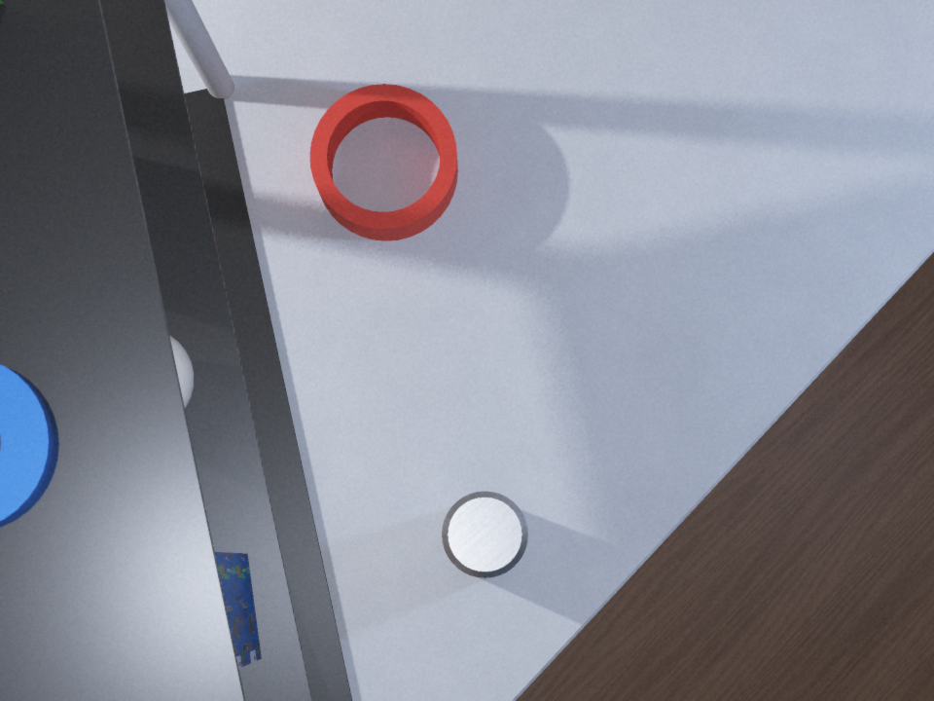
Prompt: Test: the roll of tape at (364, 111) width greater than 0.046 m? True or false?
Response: true

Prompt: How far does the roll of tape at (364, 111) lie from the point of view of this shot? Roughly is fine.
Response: 1.3 m

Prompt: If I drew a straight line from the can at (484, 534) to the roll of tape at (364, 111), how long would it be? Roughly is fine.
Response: 0.3 m

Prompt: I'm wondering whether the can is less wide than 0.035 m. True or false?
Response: false

